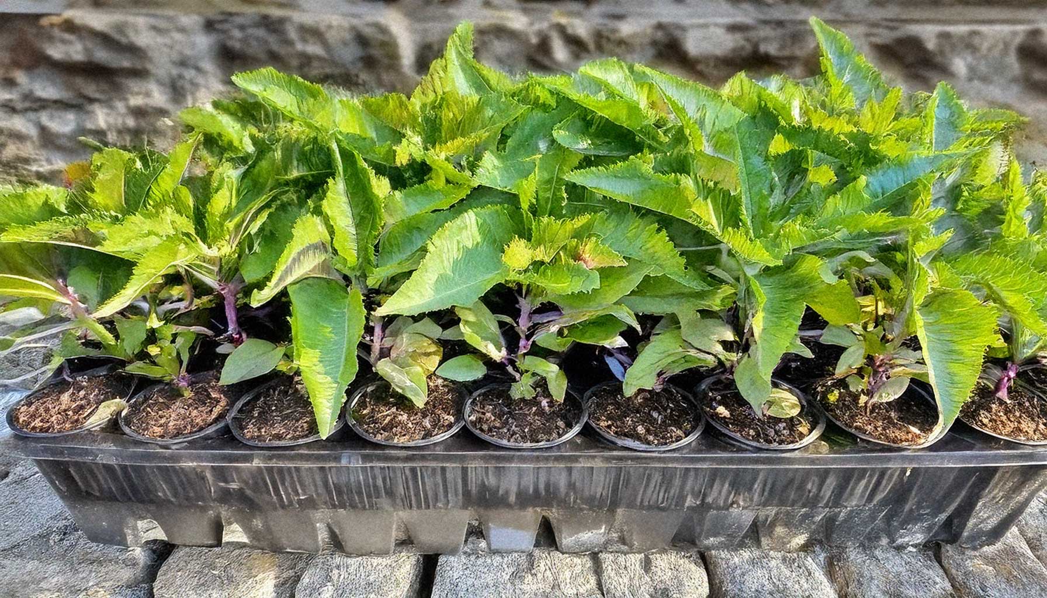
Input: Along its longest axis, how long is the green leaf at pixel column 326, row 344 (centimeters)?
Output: It measures roughly 10.6 cm.
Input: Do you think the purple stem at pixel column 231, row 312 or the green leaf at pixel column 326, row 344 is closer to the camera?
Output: The green leaf is closer.
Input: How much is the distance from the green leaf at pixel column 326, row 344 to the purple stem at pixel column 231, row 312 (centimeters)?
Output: Close to 13.3 cm.
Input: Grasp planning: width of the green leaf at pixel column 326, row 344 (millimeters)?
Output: roughly 45 mm
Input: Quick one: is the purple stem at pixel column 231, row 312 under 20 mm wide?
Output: Yes.
